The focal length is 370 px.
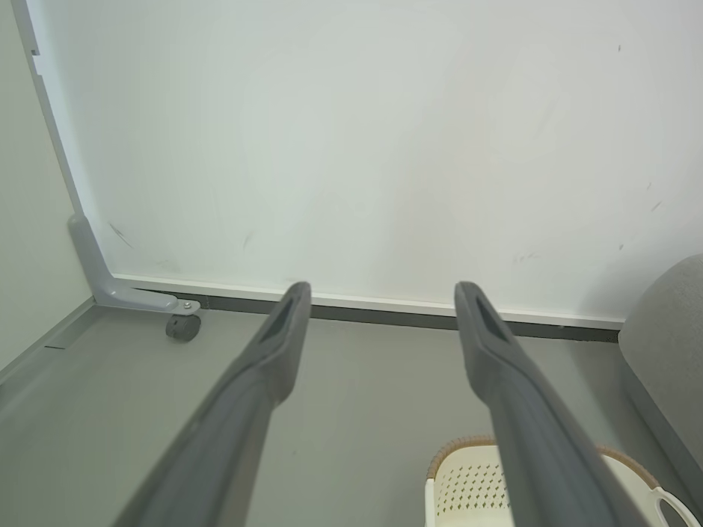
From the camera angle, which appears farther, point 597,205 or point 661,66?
point 597,205

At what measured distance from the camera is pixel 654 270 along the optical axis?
0.71 metres

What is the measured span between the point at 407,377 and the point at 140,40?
743 millimetres

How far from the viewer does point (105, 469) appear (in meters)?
0.53

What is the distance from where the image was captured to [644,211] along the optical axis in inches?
25.64

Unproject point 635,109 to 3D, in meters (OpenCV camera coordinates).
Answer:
(0.482, -0.264, 0.569)

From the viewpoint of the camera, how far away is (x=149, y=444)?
1.872ft

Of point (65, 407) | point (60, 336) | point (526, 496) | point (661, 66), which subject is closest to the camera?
point (526, 496)

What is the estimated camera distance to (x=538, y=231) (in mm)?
691

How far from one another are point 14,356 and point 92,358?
132 millimetres

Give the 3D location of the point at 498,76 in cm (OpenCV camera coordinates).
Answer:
(23.8, -30.2, 57.0)

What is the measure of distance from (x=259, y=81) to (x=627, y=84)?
1.980ft

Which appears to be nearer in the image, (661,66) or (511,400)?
(511,400)

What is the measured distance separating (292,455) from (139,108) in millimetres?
635

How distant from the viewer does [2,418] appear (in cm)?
58.8

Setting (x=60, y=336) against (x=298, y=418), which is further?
(x=60, y=336)

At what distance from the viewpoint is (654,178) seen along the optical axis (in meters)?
0.62

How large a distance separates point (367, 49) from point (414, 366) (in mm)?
584

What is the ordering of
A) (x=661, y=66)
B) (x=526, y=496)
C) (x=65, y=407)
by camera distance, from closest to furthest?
(x=526, y=496) → (x=661, y=66) → (x=65, y=407)

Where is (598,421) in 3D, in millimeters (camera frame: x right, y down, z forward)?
(478, 306, 632)

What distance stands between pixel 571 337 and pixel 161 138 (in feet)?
3.15

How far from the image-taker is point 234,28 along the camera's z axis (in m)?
0.57

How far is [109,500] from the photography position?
496mm
